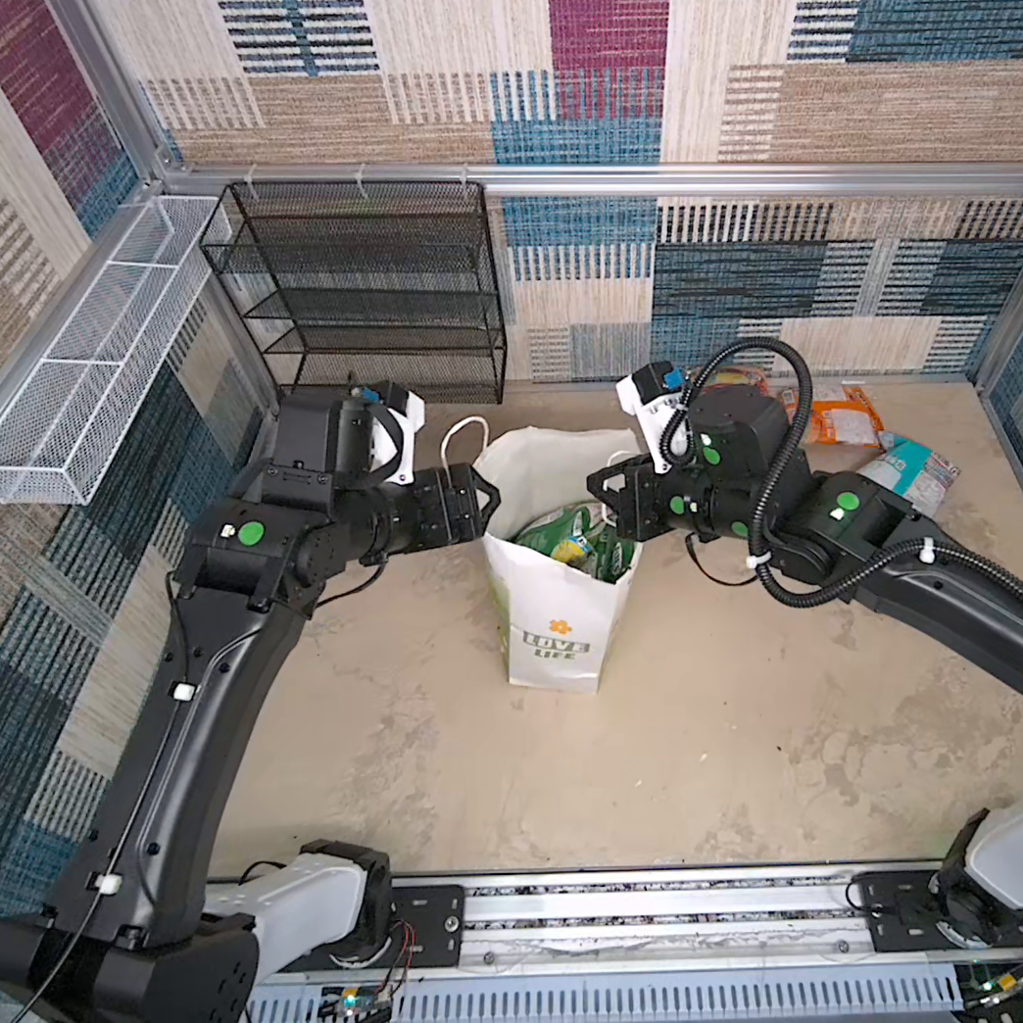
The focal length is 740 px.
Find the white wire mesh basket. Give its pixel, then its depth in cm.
(57, 441), 71.1 cm
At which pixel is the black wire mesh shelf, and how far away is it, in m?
(361, 291), 1.129 m
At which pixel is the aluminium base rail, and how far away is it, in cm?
(724, 949), 73.9 cm
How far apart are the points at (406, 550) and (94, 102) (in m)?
0.683
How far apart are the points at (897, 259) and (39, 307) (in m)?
1.093
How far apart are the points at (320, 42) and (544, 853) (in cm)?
93.1
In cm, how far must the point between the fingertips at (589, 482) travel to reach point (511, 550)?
10.3
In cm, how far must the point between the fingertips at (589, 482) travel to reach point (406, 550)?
18.8
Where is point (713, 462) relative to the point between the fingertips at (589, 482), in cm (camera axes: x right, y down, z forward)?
9.6, -2.0, -16.5
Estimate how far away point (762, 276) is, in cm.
114.1
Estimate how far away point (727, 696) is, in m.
0.898
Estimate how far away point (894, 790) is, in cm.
83.6
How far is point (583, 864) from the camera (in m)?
0.790
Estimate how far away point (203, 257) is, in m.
0.876
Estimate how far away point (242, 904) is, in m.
0.496
